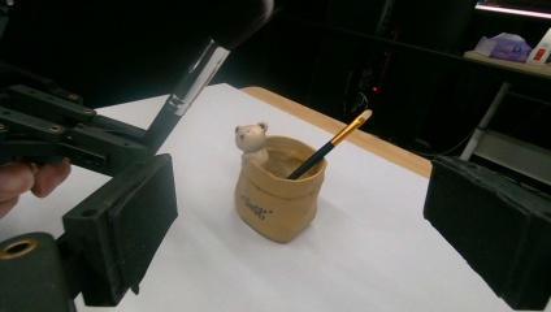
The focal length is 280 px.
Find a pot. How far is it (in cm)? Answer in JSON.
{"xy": [280, 200], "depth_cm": 24.2}
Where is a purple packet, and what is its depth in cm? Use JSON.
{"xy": [503, 44], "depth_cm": 95.1}
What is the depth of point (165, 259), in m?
0.24
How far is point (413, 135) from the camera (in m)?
1.60
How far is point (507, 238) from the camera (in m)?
0.06
